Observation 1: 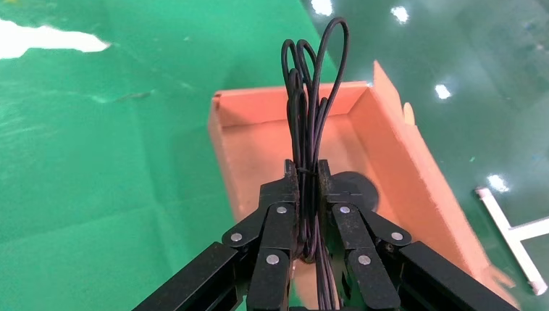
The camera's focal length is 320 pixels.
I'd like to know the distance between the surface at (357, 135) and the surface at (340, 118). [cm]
2.9

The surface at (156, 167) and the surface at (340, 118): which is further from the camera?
surface at (340, 118)

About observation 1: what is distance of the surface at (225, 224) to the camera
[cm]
27.1

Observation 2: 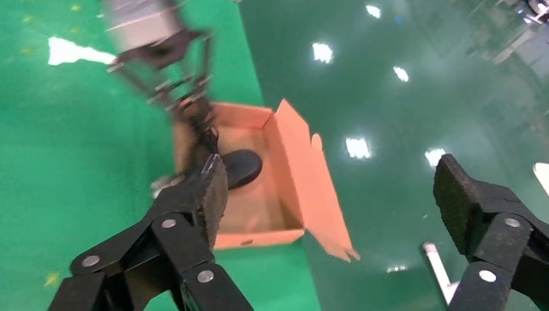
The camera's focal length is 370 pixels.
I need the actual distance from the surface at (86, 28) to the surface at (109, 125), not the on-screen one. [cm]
19.5

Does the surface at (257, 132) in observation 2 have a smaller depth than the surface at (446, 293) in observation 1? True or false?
false

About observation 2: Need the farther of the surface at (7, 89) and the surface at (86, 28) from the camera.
surface at (86, 28)

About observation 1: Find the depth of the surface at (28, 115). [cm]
26.6

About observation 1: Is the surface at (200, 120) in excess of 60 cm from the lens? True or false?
false

